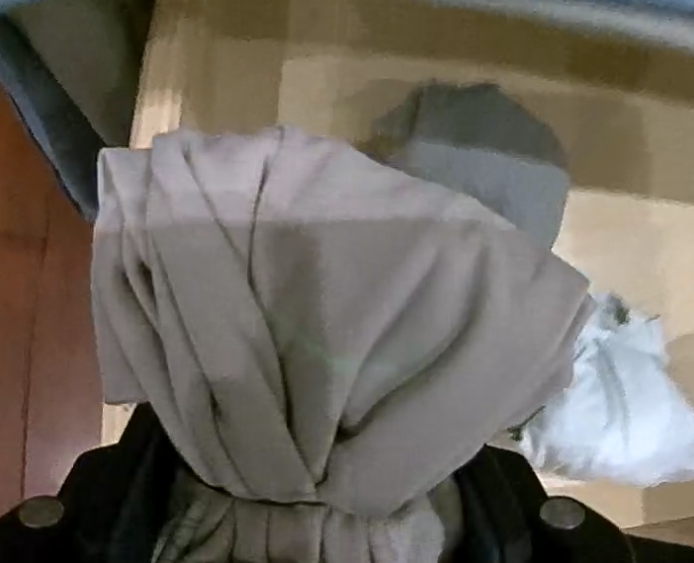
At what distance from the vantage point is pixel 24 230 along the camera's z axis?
0.548 metres

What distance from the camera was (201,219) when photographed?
92 mm

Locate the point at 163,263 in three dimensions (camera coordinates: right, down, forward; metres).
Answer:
(-0.028, -0.003, 0.089)

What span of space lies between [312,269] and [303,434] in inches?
0.97

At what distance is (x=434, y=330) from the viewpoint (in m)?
0.089

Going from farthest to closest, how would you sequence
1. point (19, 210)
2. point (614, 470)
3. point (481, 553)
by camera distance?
point (19, 210), point (614, 470), point (481, 553)

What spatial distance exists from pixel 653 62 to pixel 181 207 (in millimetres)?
288

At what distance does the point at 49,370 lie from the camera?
21.25 inches

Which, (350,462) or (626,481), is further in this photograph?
(626,481)

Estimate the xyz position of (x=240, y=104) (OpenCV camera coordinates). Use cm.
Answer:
(-4.6, -7.6, 25.2)

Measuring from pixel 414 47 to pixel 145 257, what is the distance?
0.695 ft

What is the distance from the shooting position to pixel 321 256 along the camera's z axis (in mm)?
90

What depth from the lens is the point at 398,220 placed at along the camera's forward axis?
9.2 centimetres

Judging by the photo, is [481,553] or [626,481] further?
[626,481]

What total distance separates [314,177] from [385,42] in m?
0.193

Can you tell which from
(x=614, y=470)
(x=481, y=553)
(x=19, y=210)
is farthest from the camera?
(x=19, y=210)

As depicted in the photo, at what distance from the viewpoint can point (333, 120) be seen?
257 mm

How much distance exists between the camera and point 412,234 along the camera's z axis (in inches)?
3.56

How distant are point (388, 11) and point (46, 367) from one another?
46.8cm

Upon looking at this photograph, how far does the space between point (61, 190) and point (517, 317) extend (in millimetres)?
569

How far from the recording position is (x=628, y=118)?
276 mm

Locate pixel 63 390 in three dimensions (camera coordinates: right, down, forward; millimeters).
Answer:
(-273, 111, 539)

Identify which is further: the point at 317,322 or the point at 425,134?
the point at 425,134
